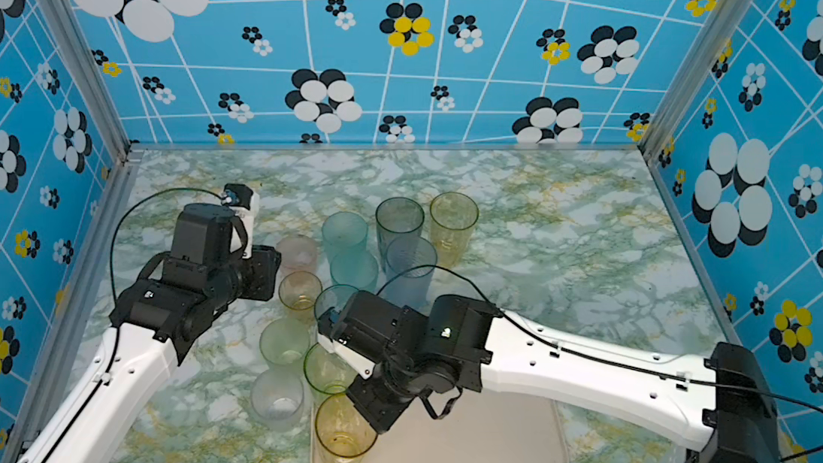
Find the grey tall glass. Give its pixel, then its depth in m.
(407, 216), 0.947 m
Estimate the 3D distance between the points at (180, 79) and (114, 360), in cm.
76.2
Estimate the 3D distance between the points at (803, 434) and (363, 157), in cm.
89.5
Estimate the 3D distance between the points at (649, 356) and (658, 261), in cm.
66.7
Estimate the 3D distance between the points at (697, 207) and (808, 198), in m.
0.26
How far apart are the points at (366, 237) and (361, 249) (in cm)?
2.4
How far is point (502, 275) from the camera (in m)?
1.03
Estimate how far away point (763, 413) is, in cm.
47.0
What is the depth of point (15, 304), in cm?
90.3
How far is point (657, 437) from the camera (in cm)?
83.9
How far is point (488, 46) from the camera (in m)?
1.08
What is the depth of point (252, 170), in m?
1.19
